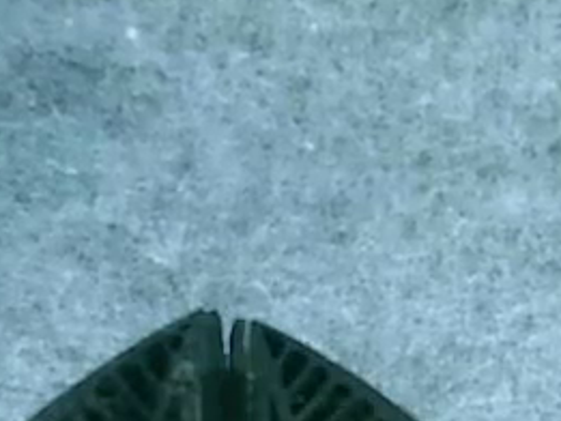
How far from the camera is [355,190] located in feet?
0.476

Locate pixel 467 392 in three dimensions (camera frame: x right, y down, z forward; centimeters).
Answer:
(2.9, 2.9, 15.3)

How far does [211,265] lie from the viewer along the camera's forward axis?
14.6 cm

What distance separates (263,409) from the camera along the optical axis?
0.367ft

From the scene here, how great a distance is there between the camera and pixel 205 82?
0.460 ft

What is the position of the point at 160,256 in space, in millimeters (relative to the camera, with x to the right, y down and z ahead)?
(-18, 7, 145)

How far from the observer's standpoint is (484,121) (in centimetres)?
14.5

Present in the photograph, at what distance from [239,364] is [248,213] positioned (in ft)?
0.106

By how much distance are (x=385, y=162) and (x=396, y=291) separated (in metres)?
0.020

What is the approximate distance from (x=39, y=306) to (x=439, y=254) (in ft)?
0.199

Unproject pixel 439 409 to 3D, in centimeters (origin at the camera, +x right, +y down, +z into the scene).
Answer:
(2.5, 3.1, 15.4)

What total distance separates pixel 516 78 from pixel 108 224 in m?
0.065

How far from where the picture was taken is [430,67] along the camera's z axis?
142mm

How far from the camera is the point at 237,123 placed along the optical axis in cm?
14.2

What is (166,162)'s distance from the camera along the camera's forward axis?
0.142 metres

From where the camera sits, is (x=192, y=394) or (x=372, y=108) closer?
(x=192, y=394)

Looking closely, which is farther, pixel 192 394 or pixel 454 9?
pixel 454 9

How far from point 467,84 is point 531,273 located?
3.1 centimetres

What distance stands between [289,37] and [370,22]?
0.012m

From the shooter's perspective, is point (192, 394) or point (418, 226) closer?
point (192, 394)

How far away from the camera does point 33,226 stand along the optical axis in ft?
0.469
